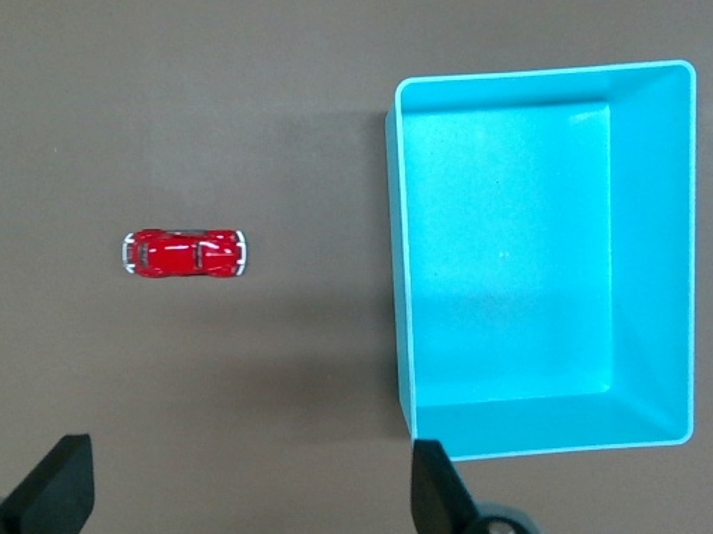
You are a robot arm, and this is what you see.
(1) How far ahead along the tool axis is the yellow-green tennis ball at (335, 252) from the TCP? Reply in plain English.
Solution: I don't see the yellow-green tennis ball anywhere in the frame.
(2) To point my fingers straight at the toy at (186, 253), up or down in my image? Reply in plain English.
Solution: Up, toward the toy at (186, 253).
